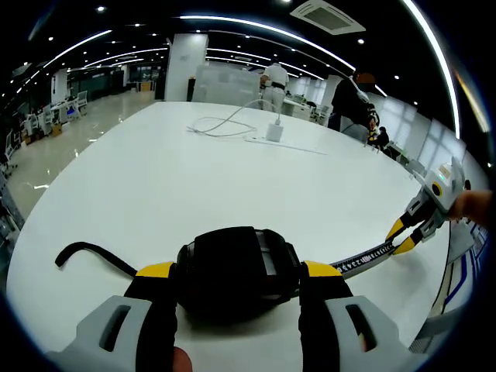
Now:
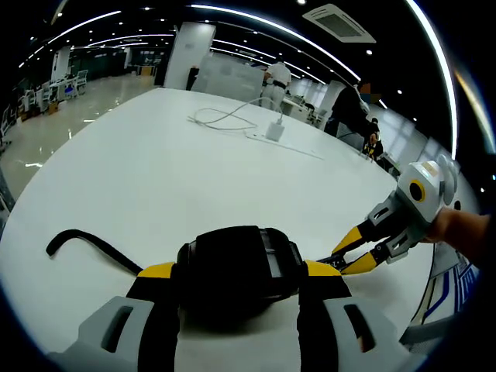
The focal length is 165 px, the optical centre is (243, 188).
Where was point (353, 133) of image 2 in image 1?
[355, 125]
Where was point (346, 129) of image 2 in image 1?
[349, 122]
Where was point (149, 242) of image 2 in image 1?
[152, 249]
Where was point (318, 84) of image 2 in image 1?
[317, 80]
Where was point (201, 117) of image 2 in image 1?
[199, 126]
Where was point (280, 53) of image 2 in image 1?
[275, 55]
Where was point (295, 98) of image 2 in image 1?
[296, 98]
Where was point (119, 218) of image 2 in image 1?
[123, 229]
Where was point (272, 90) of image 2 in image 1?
[271, 92]
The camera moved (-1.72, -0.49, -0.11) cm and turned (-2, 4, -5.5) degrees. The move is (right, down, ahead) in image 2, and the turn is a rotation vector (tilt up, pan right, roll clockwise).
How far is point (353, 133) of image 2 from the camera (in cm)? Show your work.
Match in image 1: (355, 125)
Lens distortion: too large to triangulate
Depth ≈ 118.6 cm
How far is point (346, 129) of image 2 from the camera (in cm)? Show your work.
Match in image 1: (349, 122)
Lens distortion: too large to triangulate
Depth ≈ 119.4 cm
